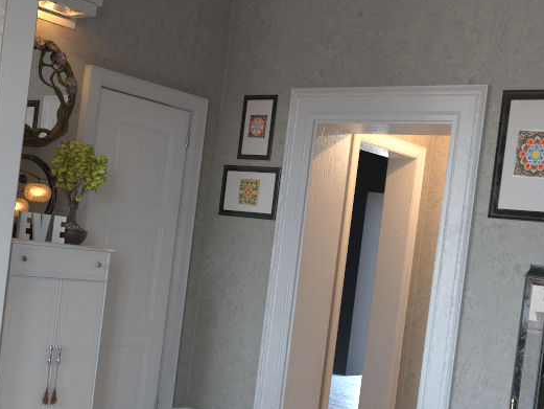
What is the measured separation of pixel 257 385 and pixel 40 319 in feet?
5.17

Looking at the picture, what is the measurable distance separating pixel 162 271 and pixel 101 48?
1.41m

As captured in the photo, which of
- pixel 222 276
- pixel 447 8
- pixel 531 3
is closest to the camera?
pixel 531 3

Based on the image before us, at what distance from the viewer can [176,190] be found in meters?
5.93

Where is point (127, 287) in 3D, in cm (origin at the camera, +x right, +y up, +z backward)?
(-88, -51, -566)

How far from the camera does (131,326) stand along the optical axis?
5.69 m

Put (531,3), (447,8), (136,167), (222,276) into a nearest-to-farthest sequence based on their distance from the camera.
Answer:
(531,3) → (447,8) → (136,167) → (222,276)

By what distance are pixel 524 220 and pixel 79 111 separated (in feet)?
8.34

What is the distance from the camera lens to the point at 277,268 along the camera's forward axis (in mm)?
5720

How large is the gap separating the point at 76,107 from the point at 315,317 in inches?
75.9

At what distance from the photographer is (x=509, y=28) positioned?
16.2 feet

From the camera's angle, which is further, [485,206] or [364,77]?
[364,77]

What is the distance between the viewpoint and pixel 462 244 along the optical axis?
4.93 m

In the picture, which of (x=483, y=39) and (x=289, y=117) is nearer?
(x=483, y=39)

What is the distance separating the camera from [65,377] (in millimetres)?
4841

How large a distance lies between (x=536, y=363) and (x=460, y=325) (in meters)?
0.95

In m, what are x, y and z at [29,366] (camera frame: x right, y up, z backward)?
(-1.22, -0.82, -4.67)

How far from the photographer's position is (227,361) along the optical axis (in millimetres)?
5927

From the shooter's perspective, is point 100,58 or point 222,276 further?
point 222,276

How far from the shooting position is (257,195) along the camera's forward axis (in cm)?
592

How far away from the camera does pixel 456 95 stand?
5.06 metres

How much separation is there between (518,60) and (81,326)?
2.69m

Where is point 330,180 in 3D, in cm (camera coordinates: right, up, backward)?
(37, 15, -583)
